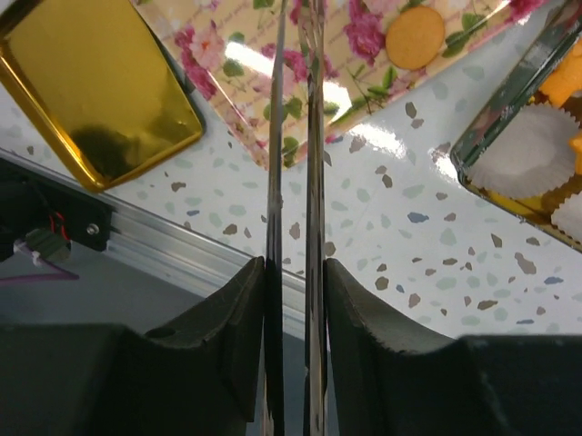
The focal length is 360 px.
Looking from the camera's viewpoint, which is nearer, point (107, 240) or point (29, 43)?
point (29, 43)

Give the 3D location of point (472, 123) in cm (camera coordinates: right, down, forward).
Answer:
(14.2, -8.1, 29.0)

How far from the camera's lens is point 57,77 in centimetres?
35.0

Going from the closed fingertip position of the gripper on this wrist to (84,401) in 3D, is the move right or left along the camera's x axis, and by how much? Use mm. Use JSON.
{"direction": "left", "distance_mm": 17}

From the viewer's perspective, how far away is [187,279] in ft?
1.467

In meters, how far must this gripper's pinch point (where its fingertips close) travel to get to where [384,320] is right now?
0.070

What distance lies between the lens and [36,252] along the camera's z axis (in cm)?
47.8

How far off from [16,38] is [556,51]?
0.452m

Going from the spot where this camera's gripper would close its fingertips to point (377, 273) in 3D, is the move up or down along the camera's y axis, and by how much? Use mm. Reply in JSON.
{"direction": "down", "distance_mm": 36}

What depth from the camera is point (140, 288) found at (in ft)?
1.556

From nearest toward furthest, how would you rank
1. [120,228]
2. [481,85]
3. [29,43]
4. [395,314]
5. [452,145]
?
[395,314], [481,85], [452,145], [29,43], [120,228]

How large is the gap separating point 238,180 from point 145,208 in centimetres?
12.5

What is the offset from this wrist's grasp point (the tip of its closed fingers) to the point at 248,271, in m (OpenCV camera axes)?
(-0.016, -0.001, -0.025)

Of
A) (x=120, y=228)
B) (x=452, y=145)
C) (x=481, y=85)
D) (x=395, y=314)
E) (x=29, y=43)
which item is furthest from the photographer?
(x=120, y=228)

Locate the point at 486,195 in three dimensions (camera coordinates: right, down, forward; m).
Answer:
(0.148, -0.022, 0.280)

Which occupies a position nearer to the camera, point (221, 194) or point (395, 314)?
point (395, 314)

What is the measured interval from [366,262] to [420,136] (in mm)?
142

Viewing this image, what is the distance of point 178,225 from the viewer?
41.2 centimetres

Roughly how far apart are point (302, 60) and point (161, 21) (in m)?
0.124

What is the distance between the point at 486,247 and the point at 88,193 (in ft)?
1.433

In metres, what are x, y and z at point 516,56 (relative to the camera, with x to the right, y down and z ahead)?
(0.163, -0.125, 0.264)

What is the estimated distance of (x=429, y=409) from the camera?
44mm

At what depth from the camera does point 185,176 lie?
378 mm

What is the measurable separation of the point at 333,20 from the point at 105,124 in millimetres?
249

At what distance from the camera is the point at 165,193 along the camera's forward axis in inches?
15.49

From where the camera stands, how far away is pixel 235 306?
92 millimetres

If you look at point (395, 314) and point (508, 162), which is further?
point (508, 162)
